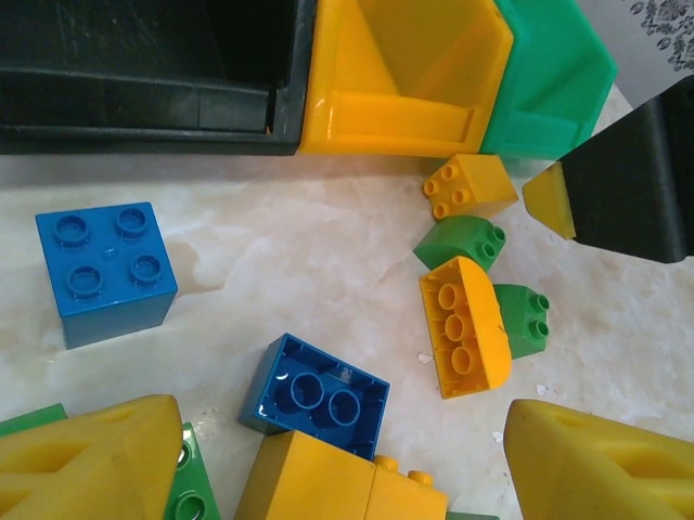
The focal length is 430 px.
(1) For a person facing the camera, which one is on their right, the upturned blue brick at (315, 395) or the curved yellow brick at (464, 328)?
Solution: the upturned blue brick
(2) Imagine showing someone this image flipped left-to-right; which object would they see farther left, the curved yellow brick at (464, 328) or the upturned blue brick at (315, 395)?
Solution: the curved yellow brick
